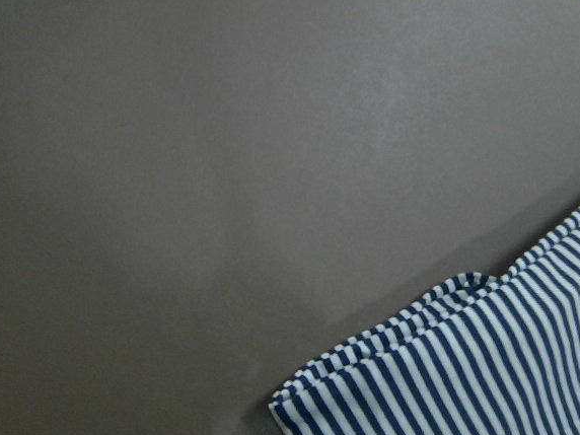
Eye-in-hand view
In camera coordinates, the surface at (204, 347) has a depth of 167 mm.
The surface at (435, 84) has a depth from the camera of 214 mm.
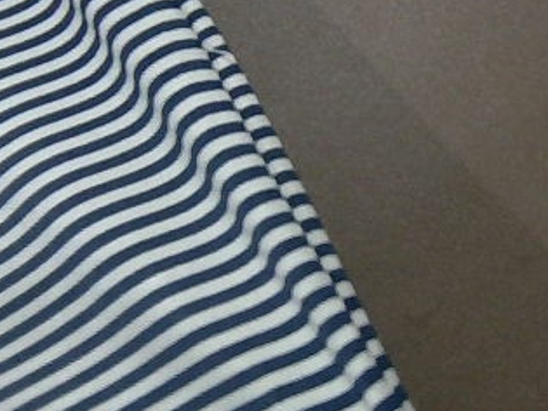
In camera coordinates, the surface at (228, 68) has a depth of 193 mm.
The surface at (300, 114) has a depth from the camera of 218 mm.
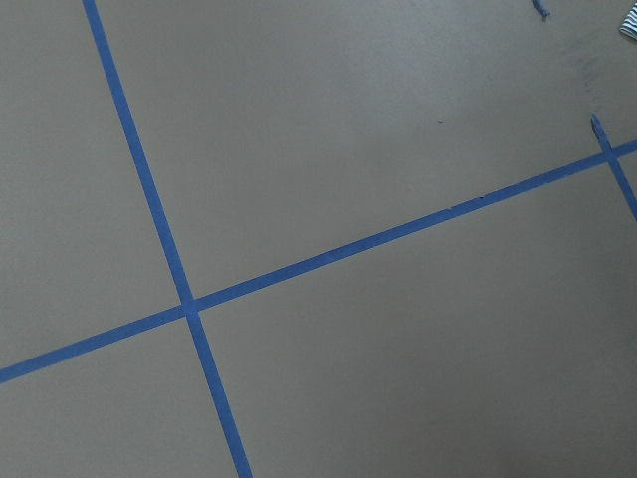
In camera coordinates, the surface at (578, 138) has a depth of 430 mm.
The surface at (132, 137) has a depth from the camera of 389 mm.
